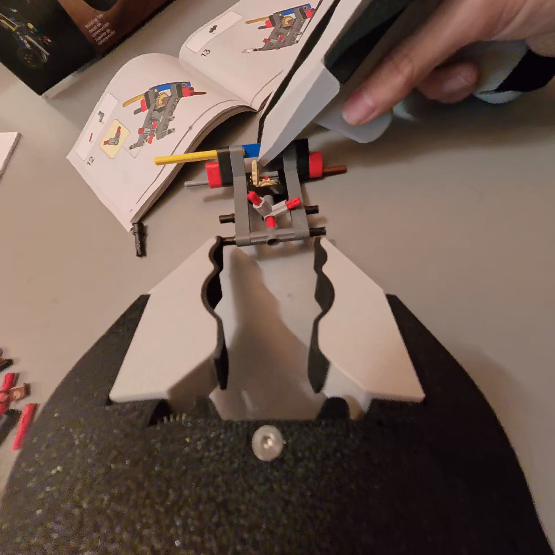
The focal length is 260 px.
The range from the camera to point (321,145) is 17.3 cm.
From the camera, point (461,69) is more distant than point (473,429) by 6.9 cm.
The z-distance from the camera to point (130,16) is 22.3 cm.
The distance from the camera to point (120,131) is 18.5 cm.
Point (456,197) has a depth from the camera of 15.1 cm.
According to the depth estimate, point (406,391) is 6.5 cm from the camera.
